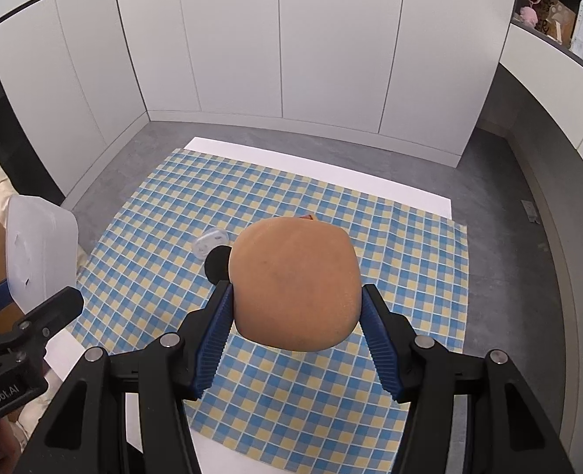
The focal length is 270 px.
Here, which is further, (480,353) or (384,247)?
(480,353)

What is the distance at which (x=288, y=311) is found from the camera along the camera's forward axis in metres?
0.103

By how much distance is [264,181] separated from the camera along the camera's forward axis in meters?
0.448

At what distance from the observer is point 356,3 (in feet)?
2.208

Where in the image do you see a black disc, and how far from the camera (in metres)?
[216, 267], 0.339 metres

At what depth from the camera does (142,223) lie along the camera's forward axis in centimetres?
40.0

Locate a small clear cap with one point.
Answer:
(210, 243)

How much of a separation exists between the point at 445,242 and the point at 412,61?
0.833 metres

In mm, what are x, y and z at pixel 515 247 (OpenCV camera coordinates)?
(973, 65, 871)

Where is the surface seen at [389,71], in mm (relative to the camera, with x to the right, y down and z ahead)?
(391, -646, 867)

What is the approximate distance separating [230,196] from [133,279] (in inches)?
8.03

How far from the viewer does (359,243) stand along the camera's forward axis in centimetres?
37.7

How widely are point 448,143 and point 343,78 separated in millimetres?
573

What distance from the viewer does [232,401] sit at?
260 mm

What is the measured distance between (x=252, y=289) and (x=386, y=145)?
1244 mm

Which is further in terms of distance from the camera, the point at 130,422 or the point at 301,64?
the point at 301,64

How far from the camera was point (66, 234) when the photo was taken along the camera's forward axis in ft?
0.355

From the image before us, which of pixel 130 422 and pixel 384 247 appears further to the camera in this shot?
pixel 384 247

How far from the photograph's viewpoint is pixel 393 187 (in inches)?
17.28
